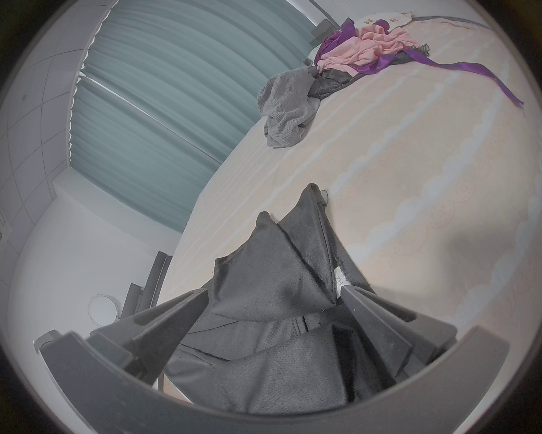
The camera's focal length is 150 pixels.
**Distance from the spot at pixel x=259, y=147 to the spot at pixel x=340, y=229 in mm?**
462 mm

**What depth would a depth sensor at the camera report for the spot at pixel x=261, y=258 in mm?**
175 mm

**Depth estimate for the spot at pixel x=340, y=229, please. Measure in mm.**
125 mm

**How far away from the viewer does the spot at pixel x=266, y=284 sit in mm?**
144 mm

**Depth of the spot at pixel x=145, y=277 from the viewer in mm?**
1677 mm

